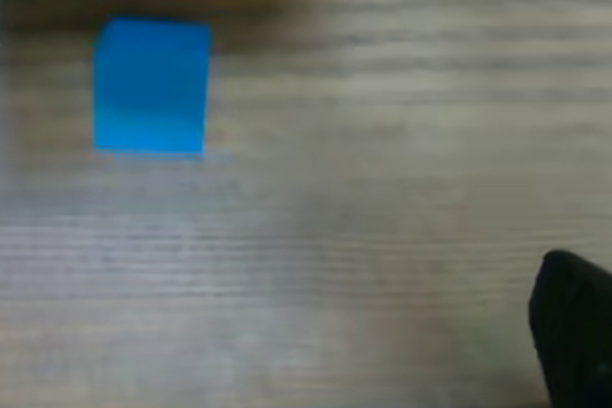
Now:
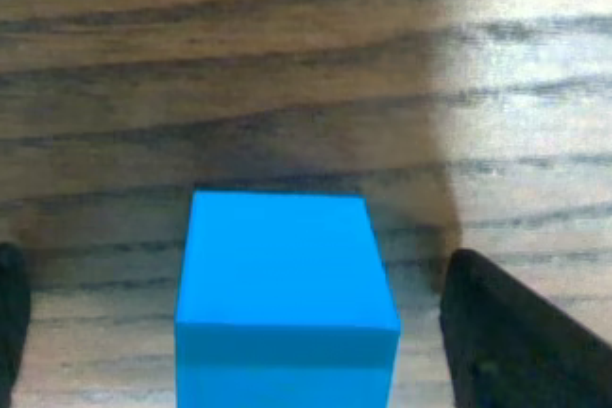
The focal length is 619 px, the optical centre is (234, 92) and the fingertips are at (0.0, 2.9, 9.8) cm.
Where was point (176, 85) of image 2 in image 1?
out of view
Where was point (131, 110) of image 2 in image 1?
out of view
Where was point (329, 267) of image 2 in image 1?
[178, 43]
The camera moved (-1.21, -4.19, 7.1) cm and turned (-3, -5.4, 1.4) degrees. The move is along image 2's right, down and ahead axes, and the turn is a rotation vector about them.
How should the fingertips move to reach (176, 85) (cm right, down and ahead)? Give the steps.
Same point in image 1: out of view, so can't triangulate
Depth by eye ~ 8.6 cm
Right of the camera = (x - centre x) * depth / focal length = (176 - 234) * 8.6 / 619 = -0.8 cm
Down from the camera = (y - centre y) * depth / focal length = (85 - 92) * 8.6 / 619 = -0.1 cm
Offset = (right, down, depth) - fingertips = (-0.8, -0.1, 8.6) - (0.0, 2.9, 9.8) = (-0.8, -3.0, -1.2) cm
Would the fingertips close on that exact spot? no
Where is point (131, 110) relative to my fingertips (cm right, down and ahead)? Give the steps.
Same point in image 1: out of view, so can't triangulate
Depth by eye ~ 8.7 cm
Right of the camera = (x - centre x) * depth / focal length = (131 - 234) * 8.7 / 619 = -1.4 cm
Down from the camera = (y - centre y) * depth / focal length = (110 - 92) * 8.7 / 619 = 0.3 cm
Offset = (right, down, depth) - fingertips = (-1.4, 0.3, 8.7) - (0.0, 2.9, 9.8) = (-1.4, -2.6, -1.1) cm
Would the fingertips close on that exact spot? no
